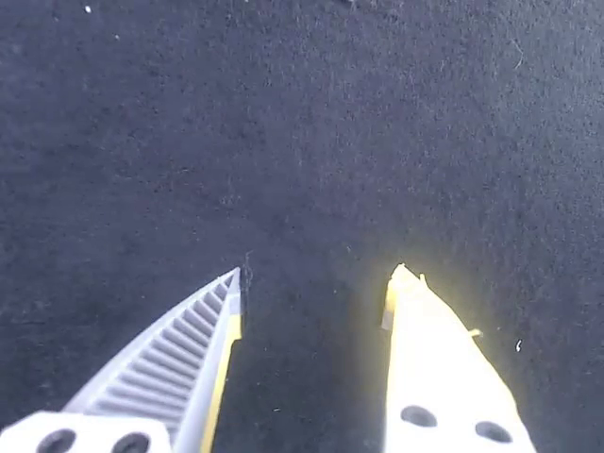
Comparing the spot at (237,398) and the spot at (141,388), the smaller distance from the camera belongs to the spot at (141,388).
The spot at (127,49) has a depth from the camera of 14 centimetres.
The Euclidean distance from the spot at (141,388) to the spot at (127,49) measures 11 centimetres.
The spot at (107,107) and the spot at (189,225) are 5 centimetres apart.
